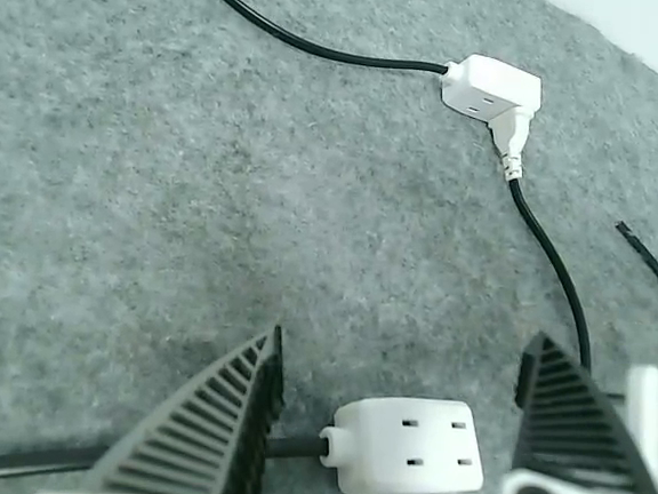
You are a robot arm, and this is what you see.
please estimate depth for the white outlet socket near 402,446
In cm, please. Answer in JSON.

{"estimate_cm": 16.4}

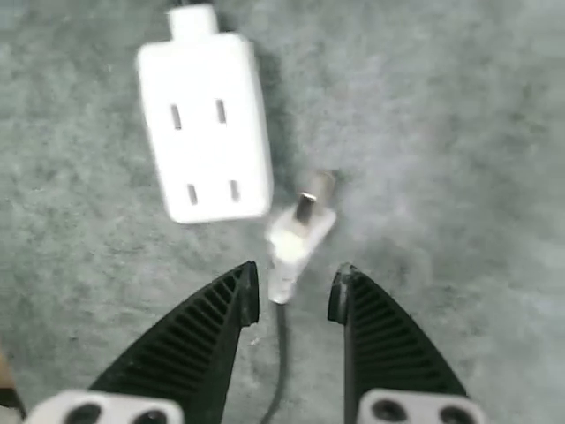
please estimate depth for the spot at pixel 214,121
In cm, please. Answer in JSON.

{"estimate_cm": 10.5}

